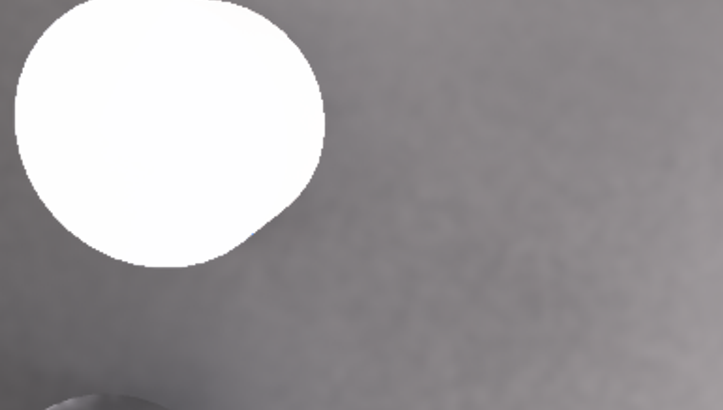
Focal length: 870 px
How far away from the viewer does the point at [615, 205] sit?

Approx. 0.193 metres

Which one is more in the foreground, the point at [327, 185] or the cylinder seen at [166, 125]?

The cylinder seen at [166, 125]

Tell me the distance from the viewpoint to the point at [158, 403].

Approx. 0.219 metres

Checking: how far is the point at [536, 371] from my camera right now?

Approx. 0.203 metres

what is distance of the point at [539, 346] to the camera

Approx. 0.202 metres

